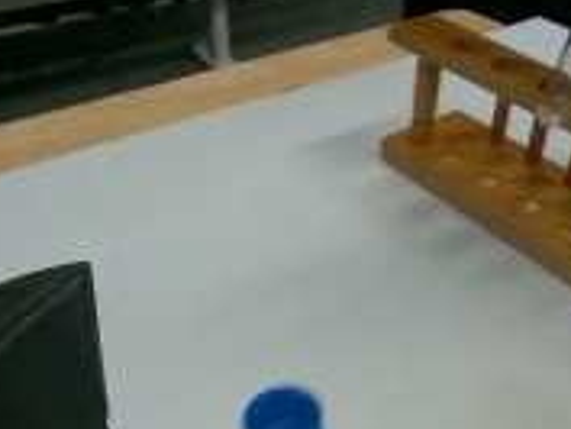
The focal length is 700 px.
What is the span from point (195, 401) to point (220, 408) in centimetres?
1.1

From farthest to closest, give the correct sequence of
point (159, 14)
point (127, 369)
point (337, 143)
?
point (159, 14) > point (337, 143) > point (127, 369)

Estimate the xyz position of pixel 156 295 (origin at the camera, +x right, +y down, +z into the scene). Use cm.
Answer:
(-6.1, 3.9, 34.5)

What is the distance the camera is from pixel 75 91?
191.8 cm

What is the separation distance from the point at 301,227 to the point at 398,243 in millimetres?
53

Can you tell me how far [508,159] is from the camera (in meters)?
0.41

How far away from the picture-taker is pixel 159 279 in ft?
1.16

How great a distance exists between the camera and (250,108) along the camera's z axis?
0.50 metres

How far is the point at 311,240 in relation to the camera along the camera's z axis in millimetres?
375

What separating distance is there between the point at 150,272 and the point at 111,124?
0.650ft

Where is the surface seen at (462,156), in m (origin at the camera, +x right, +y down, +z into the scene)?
(0.106, -0.035, 0.413)

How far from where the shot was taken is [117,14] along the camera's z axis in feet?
7.58

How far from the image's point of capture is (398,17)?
92.52 inches

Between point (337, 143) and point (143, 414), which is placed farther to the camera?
point (337, 143)

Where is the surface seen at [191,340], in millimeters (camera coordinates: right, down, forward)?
(-41, 57, 319)

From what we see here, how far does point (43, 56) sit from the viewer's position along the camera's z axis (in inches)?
82.49

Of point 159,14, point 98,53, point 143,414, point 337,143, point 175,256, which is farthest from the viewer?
point 159,14

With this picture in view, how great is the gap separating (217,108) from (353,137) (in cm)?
12.5

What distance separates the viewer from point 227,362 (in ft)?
1.01

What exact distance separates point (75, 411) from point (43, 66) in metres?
2.10

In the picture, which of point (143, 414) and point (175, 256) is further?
point (175, 256)

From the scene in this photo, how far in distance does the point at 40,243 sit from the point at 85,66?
5.761 feet

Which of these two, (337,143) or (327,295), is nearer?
(327,295)
